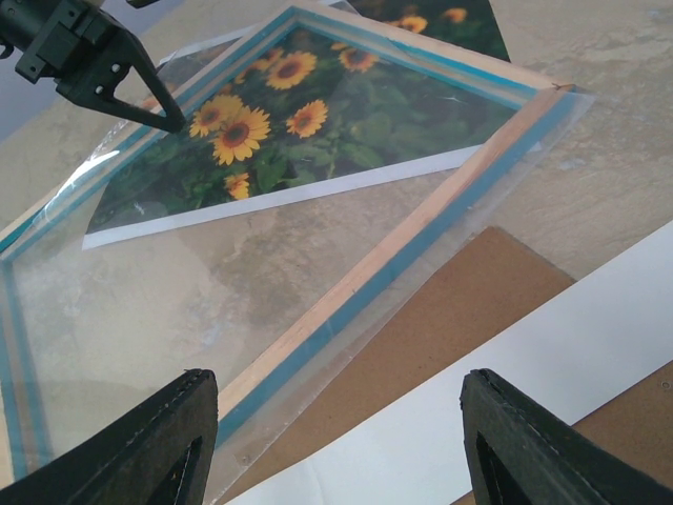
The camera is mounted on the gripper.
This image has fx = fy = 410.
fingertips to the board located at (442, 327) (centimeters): 14.2
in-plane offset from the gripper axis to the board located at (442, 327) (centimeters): right by 5.5 / down by 6.5
